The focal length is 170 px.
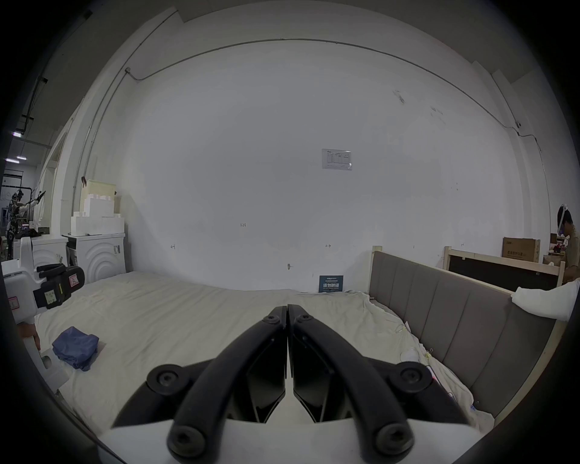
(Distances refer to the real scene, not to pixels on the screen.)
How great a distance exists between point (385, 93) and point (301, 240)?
63.85 inches

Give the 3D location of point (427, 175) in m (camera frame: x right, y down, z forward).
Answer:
(1.199, -0.497, 1.134)

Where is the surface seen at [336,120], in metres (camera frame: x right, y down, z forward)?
(0.374, -0.895, 1.160)

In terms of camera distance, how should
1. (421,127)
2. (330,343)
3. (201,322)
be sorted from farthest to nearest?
(421,127)
(201,322)
(330,343)

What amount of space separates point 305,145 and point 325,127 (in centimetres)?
23.5

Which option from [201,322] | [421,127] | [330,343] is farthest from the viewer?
[421,127]

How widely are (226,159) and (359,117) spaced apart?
113.8cm

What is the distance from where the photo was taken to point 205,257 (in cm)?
121.4

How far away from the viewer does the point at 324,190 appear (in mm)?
1180

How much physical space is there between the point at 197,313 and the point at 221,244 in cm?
58.3

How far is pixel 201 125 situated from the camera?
1188mm

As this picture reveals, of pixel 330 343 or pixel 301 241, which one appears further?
pixel 301 241

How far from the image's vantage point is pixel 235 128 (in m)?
1.183

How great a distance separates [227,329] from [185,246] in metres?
0.875

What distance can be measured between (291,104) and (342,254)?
126.0 centimetres

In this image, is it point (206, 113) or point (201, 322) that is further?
point (206, 113)

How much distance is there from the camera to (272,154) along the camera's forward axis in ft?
3.882

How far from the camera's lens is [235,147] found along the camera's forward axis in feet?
3.898

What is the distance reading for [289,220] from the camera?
1192 mm

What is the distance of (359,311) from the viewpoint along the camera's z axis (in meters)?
0.788

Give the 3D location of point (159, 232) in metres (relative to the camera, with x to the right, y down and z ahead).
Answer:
(-1.146, 0.000, 1.226)

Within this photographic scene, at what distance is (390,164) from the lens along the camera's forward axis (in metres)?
1.152

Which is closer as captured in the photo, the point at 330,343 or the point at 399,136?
the point at 330,343
